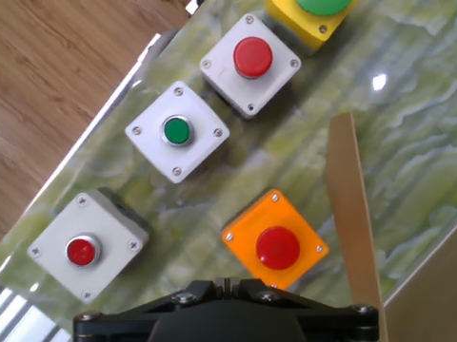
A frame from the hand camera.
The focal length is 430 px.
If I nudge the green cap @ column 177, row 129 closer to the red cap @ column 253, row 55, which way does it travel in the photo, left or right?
Right
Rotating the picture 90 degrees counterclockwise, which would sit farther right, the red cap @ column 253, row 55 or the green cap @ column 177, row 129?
The green cap
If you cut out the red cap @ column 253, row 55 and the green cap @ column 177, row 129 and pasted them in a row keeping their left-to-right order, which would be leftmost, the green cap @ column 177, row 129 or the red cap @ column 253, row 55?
The green cap
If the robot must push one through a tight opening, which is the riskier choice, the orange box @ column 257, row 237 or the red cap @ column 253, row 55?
The orange box
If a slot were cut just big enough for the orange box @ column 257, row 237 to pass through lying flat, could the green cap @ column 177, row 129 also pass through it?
Yes
